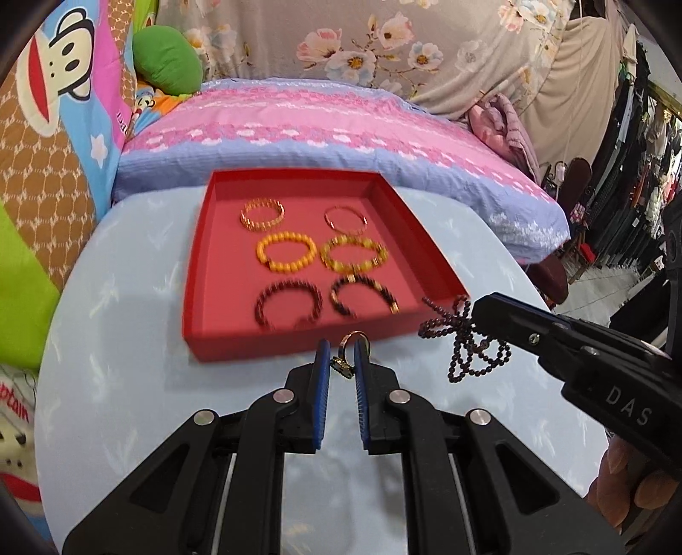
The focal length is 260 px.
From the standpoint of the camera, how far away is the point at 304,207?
352 mm

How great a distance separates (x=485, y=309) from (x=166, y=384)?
0.231 m

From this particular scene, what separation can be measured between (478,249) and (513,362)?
195mm

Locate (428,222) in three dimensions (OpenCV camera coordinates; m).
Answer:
(0.137, -0.087, 0.391)

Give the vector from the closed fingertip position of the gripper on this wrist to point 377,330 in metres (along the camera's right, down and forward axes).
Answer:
(0.030, 0.009, 0.081)

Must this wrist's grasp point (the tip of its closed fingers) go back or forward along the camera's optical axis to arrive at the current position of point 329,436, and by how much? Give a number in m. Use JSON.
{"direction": "forward", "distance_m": 0.040}

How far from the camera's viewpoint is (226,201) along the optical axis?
13.00 inches

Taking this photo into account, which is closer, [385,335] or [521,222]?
[385,335]

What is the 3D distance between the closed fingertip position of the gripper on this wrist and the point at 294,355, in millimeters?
93

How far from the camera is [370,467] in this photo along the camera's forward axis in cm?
15.8

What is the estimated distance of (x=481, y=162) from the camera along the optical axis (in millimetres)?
681

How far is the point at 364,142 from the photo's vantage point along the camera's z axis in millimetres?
495

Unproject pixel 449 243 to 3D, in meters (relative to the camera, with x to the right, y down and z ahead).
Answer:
(0.162, -0.051, 0.364)

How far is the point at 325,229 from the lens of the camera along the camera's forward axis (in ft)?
1.080

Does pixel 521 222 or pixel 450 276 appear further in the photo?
pixel 521 222

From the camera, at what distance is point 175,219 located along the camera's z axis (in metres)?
0.293

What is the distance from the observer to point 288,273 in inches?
10.55

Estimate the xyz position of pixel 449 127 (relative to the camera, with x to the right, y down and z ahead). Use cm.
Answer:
(48.2, -67.0, 96.0)

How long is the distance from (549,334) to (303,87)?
1111 mm

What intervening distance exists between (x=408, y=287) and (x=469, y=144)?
88.5cm

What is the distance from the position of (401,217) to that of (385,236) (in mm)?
34

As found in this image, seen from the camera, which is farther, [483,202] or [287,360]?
[483,202]

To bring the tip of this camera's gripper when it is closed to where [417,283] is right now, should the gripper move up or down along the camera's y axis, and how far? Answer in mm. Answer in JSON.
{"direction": "up", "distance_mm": 28}

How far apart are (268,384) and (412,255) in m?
0.215

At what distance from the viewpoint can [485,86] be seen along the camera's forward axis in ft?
2.827

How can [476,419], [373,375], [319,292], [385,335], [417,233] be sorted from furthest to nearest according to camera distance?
[417,233] → [319,292] → [385,335] → [373,375] → [476,419]

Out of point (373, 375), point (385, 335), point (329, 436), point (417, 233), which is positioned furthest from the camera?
point (417, 233)
